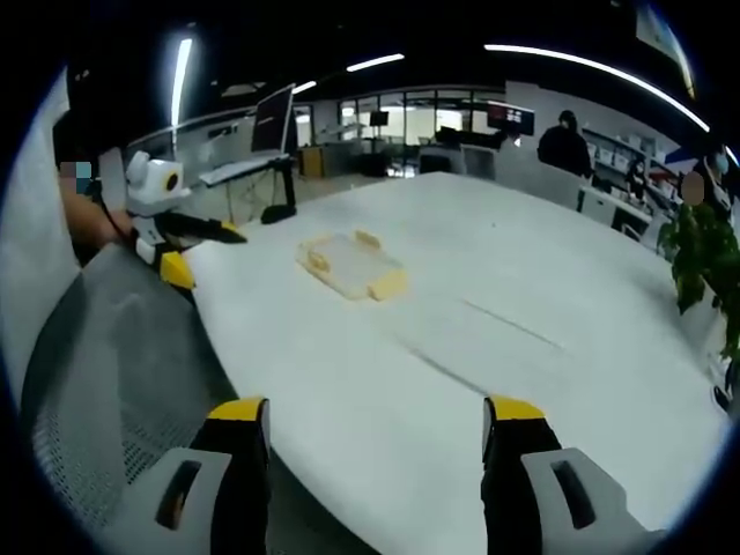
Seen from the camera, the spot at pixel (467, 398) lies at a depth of 7.7 inches.
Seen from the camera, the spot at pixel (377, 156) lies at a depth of 188.6 inches.
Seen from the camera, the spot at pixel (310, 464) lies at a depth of 5.9 inches.
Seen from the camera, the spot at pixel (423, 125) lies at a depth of 179.1 inches.
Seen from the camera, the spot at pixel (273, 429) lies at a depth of 6.7 inches.
